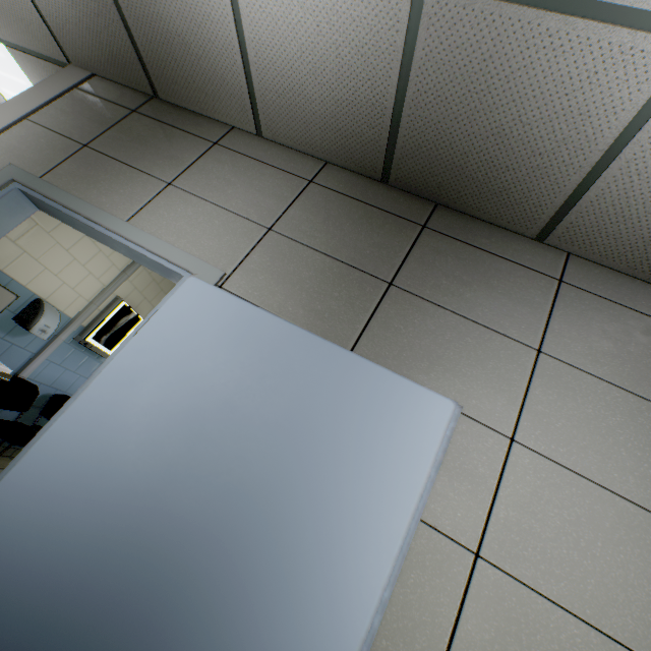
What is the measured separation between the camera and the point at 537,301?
1.76 meters

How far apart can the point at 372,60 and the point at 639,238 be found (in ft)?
5.27

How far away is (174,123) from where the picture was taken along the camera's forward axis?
2492 mm

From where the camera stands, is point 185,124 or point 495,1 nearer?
point 495,1

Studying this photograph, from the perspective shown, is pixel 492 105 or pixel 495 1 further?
pixel 492 105

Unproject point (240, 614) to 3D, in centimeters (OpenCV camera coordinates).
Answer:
(-27, 91, 102)

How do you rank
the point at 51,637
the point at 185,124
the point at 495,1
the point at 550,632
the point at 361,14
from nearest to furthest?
1. the point at 51,637
2. the point at 550,632
3. the point at 495,1
4. the point at 361,14
5. the point at 185,124

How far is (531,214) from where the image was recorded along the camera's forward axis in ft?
5.97

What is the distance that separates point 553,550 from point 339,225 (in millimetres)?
1852

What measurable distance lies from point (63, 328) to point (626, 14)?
483 centimetres

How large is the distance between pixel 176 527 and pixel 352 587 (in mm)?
638

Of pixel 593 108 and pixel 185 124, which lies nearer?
pixel 593 108

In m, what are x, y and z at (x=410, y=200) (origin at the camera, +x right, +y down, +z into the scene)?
(0.55, -0.81, 2.11)

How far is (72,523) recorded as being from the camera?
3.91 feet

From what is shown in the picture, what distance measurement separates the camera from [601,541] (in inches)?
49.9

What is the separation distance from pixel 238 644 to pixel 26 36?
15.1ft

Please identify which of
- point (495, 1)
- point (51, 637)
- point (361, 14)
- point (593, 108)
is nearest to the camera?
point (51, 637)

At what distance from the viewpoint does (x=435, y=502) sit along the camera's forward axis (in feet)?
4.37

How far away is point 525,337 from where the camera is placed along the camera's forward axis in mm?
1665

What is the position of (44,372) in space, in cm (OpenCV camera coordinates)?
(-319, 54, 369)

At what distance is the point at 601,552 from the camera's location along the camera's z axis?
4.11ft

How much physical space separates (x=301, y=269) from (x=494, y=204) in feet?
3.87

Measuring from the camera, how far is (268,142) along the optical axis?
238cm
